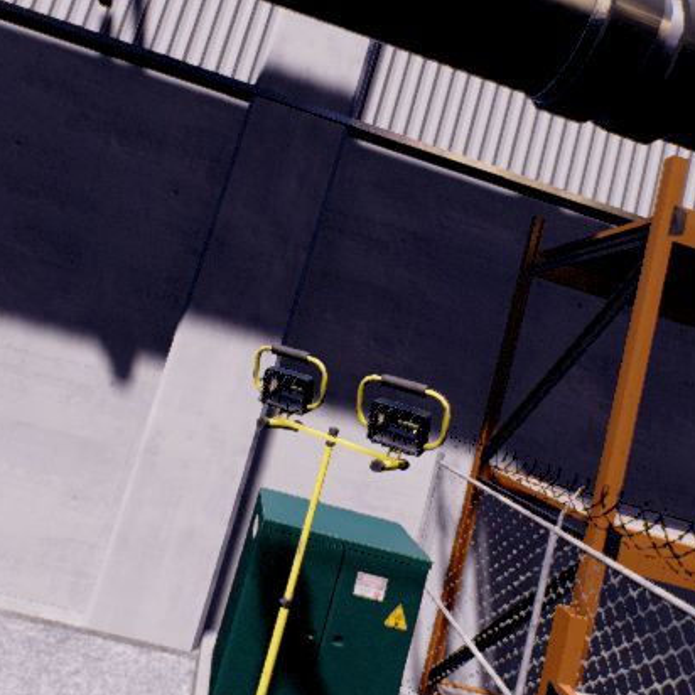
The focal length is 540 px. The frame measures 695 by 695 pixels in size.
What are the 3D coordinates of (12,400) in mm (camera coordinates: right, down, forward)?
(-3027, 471, 4752)

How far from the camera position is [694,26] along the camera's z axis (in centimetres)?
413

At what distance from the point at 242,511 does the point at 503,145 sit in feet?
14.9

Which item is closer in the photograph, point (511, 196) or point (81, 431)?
point (81, 431)

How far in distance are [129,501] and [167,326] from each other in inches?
62.1

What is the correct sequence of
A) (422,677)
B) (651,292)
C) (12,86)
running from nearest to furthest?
(651,292)
(12,86)
(422,677)

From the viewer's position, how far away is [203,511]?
4.88 meters

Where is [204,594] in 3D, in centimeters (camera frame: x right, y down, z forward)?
(-126, 214, 489)

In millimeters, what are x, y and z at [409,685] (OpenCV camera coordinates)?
(555, 3153, 5474)

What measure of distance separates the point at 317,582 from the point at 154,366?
7.78ft

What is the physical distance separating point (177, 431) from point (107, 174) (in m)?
2.51

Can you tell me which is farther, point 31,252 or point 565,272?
point 565,272

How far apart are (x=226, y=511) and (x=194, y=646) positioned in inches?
45.9

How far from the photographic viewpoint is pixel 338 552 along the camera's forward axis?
13.5 ft

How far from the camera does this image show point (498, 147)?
222 inches

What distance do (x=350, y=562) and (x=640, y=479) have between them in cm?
351

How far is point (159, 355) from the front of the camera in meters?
4.99

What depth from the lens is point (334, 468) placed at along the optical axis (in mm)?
5325

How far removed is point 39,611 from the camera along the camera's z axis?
15.4 feet

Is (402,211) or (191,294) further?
(402,211)

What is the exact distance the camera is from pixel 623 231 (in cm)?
438

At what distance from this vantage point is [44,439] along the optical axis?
481cm

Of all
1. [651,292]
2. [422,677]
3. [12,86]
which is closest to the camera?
[651,292]
